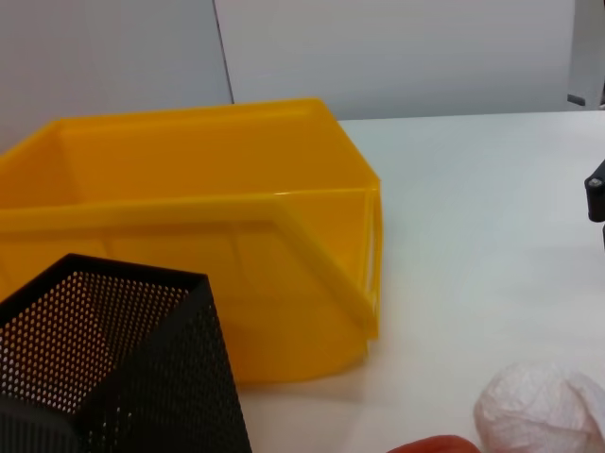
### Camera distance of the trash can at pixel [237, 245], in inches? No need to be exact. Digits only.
10

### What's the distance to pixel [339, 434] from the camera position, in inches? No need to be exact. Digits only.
11

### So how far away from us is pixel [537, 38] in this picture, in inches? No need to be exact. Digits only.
26

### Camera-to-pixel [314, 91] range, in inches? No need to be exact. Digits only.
29

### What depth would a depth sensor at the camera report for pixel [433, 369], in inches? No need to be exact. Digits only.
12

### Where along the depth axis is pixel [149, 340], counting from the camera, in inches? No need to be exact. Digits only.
7

